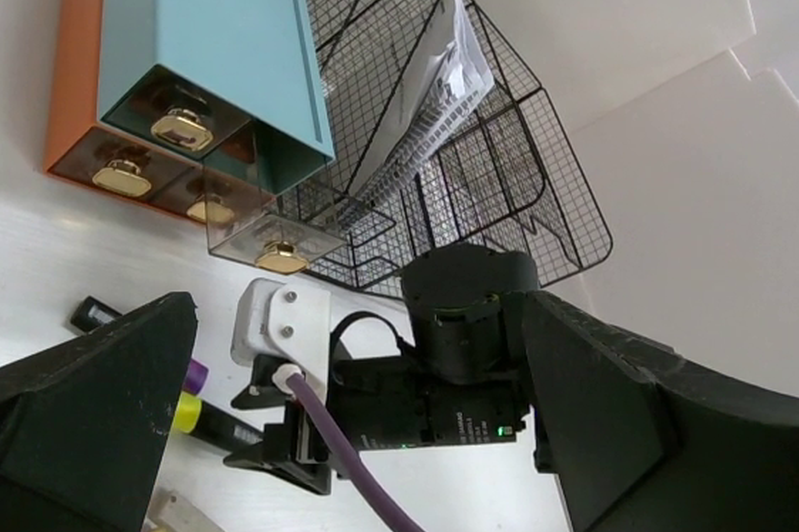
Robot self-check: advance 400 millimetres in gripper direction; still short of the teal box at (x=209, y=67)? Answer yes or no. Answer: no
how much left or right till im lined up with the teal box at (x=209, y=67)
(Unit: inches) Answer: For the teal box at (x=209, y=67): 4.1 inches left.
